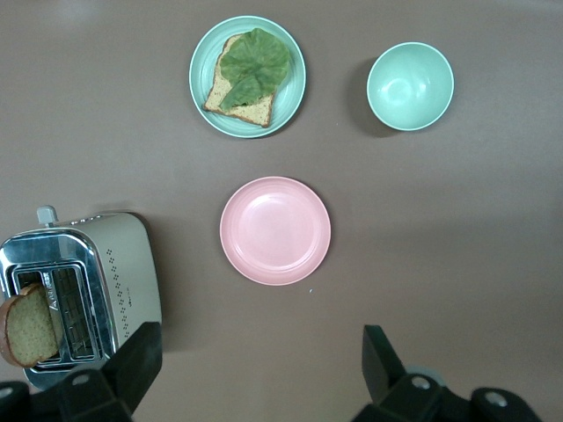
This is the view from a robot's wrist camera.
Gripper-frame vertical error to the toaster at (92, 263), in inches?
The gripper's vertical error to the toaster at (92, 263), expressed in its own frame, is 1.3 inches down.
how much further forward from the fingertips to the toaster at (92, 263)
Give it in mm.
The toaster at (92, 263) is 310 millimeters ahead.
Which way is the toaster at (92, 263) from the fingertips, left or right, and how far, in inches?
10.2 inches to the left to line up with the toaster at (92, 263).
